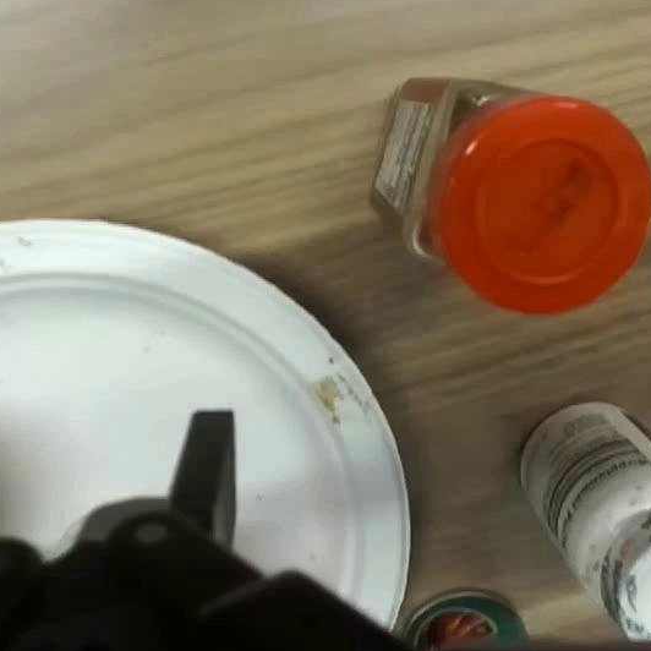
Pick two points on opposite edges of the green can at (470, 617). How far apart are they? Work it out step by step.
Actual span ≈ 4.0 cm
Opposite edges: (404, 626), (516, 612)
Apparent span = √((516 - 404)² + (626 - 612)²) = 113 px
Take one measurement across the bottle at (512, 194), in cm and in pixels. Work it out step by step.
Actual span ≈ 4.2 cm
Opposite edges: (491, 302), (533, 92)
Apparent span = √((533 - 491)² + (302 - 92)²) = 214 px
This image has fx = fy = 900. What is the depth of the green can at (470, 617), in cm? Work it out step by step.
Distance = focal length × actual span / apparent span = 900 × 4.0 / 113 = 31.9 cm
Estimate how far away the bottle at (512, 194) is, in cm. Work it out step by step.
Distance = focal length × actual span / apparent span = 900 × 4.2 / 214 = 17.7 cm
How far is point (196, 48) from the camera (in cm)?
27.0
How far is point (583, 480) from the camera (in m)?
0.264
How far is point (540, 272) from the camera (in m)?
0.179
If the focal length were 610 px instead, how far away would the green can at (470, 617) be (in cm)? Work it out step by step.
Distance = focal length × actual span / apparent span = 610 × 4.0 / 113 = 21.6 cm
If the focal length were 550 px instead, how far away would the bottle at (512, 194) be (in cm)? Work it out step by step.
Distance = focal length × actual span / apparent span = 550 × 4.2 / 214 = 10.8 cm
